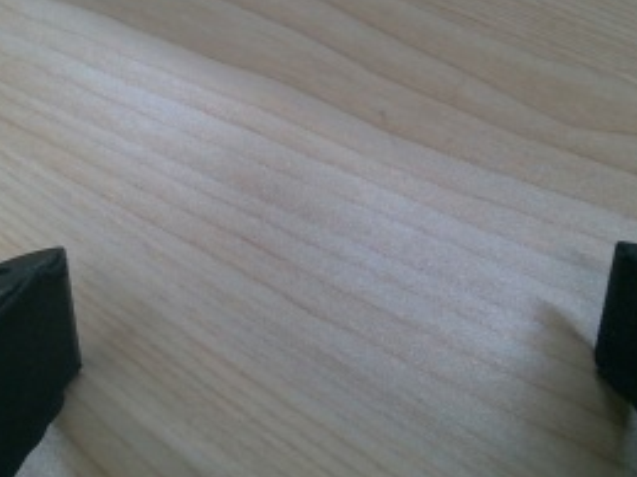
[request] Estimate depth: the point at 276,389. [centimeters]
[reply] 9.5 centimeters.
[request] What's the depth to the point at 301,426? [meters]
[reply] The point at 301,426 sits about 0.093 meters away.
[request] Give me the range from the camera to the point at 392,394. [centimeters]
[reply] The point at 392,394 sits about 9.6 centimeters away.
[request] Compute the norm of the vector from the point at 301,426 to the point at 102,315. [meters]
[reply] Roughly 0.042 meters.
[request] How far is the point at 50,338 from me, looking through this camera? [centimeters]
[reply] Approximately 7.3 centimeters.
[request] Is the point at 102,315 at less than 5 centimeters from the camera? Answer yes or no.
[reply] No.
